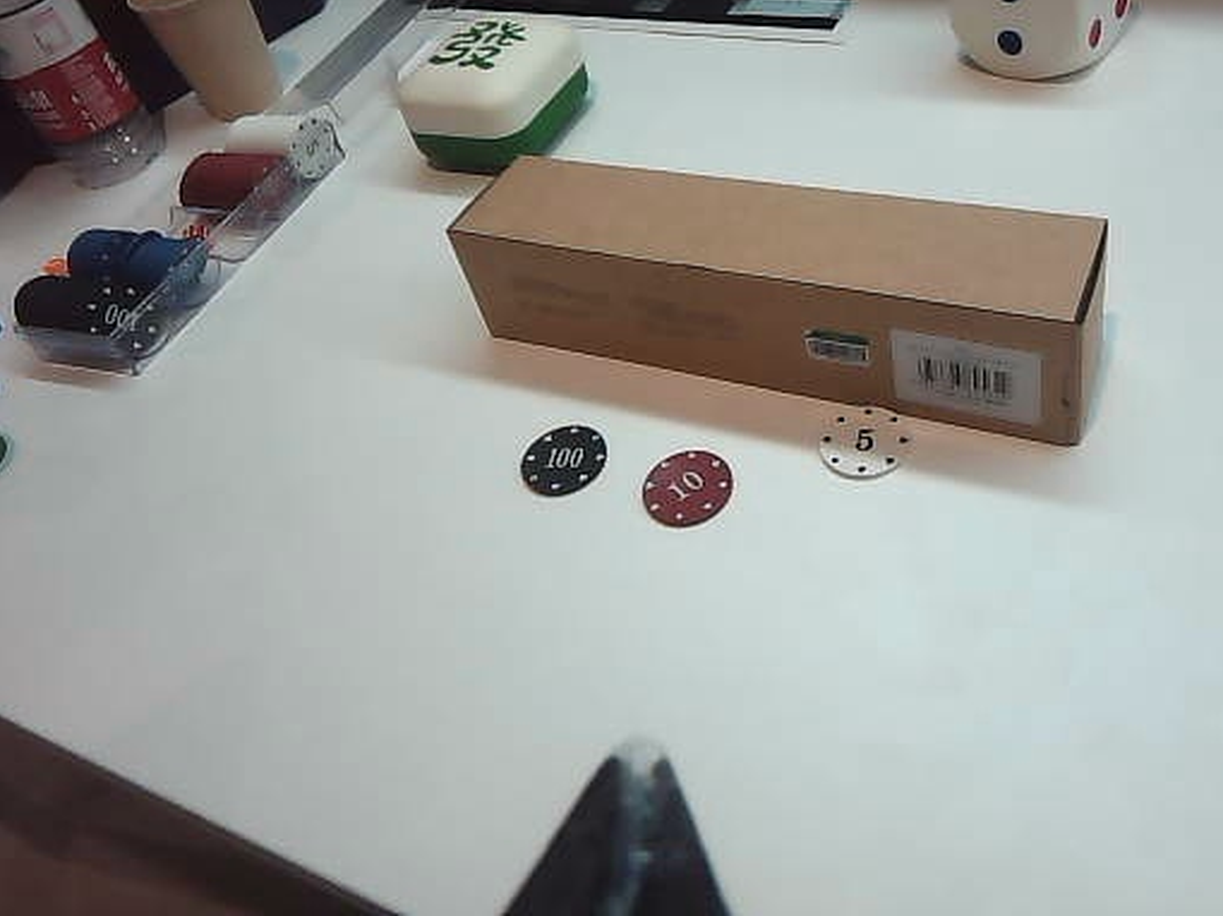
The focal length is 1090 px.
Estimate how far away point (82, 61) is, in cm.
69.7
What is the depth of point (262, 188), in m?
0.651
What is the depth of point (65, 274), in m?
0.653
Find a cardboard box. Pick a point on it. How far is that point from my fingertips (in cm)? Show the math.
Where the fingertips would meet: pixel (636, 761), depth ≈ 9.6 cm
Cardboard box: pixel (785, 293), depth ≈ 44.8 cm
Ahead = object depth − fingertip depth = 44.8 − 9.6 = 35.2 cm
Right of the fingertips ≈ 2.8 cm
Down from the fingertips ≈ -5.5 cm
Straight-line distance = √(ahead² + right² + down²) = √(35.2² + 2.8² + (-5.5)²) = 35.7 cm
